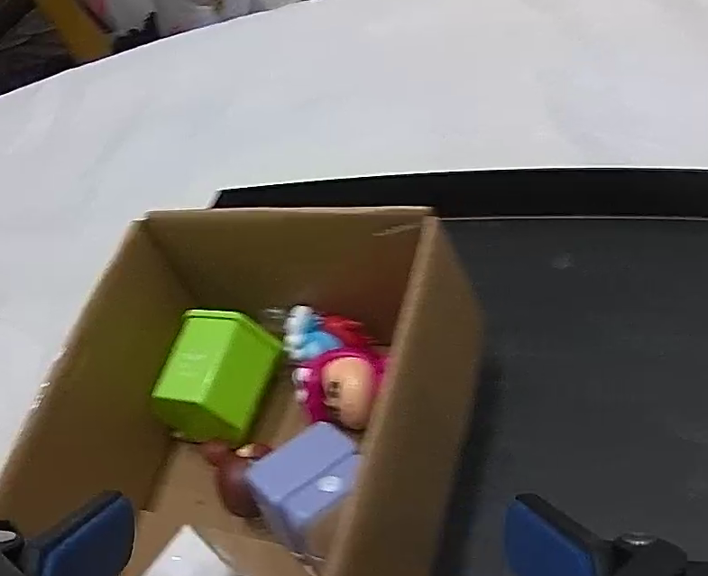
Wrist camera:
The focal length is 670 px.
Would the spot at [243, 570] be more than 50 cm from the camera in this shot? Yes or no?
no
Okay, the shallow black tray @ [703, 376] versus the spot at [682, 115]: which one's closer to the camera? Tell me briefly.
Looks like the shallow black tray @ [703, 376].
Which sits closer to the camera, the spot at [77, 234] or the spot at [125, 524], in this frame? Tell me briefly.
Looks like the spot at [125, 524].
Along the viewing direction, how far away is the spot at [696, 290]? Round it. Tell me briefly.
Somewhere near 32 cm.
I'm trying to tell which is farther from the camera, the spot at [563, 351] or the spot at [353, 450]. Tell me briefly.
I'd go with the spot at [563, 351].
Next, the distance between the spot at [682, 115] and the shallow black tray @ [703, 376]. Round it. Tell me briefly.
20 cm
